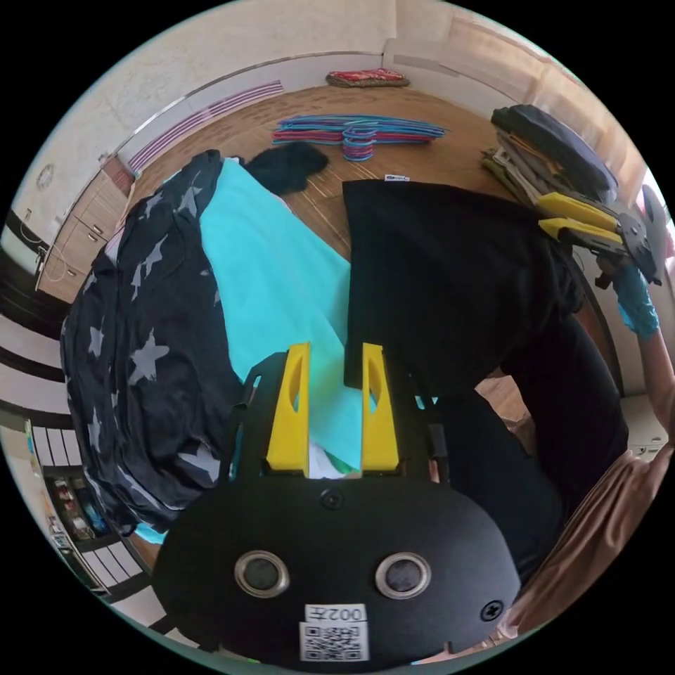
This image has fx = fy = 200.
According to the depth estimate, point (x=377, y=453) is 2.5 in from the camera.
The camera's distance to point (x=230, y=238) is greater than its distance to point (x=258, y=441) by 5.7 in.
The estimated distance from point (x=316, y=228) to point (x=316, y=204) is 2.7 in.
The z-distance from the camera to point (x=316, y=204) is 12.8 in.
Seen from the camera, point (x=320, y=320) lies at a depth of 8.4 in.
